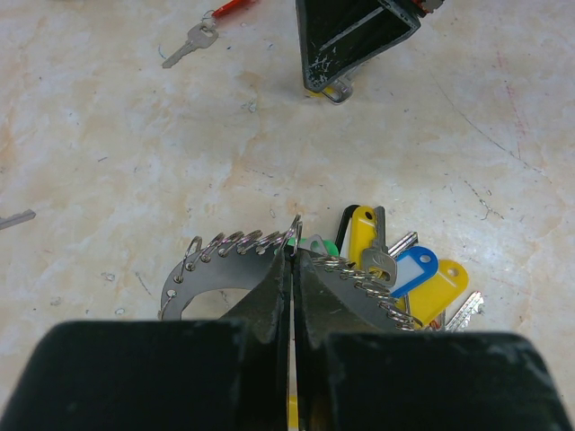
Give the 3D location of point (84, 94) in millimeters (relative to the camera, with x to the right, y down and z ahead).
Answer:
(-170, -100, 286)

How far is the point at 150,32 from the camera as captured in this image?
29.9 centimetres

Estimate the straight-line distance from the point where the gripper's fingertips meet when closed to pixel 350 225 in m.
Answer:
0.070

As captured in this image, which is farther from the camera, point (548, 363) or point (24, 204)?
point (24, 204)

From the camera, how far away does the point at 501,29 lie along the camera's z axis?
257mm

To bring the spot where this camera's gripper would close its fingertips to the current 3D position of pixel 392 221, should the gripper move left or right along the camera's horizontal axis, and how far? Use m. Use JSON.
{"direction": "right", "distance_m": 0.062}

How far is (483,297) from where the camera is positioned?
0.652ft

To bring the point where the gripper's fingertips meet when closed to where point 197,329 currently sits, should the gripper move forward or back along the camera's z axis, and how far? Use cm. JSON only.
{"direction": "back", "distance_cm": 11.4}

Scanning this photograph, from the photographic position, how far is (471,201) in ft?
0.714

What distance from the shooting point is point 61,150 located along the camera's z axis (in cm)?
27.0

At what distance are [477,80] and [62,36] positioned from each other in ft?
1.148

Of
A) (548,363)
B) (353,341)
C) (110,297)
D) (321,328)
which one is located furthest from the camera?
(110,297)

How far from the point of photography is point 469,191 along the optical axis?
0.722ft

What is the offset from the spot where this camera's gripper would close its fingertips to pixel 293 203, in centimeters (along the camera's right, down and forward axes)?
(0.0, -2.7, 8.2)

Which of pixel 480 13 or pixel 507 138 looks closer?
pixel 507 138

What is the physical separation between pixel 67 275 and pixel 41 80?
180 millimetres

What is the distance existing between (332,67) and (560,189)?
0.159m

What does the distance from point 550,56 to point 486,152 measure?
0.092 meters

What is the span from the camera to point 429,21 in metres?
0.267

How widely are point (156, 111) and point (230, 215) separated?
0.109 metres

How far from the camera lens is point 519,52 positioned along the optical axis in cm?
24.9

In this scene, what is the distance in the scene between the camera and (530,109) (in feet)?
0.766

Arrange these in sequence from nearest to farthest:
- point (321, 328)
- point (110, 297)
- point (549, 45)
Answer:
point (321, 328), point (110, 297), point (549, 45)

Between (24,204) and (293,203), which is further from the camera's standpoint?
(24,204)

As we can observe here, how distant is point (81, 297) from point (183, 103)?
0.156m

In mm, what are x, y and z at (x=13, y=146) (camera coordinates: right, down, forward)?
(-223, -55, 277)

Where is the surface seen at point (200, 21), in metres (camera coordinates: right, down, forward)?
(-0.078, -0.165, 0.296)
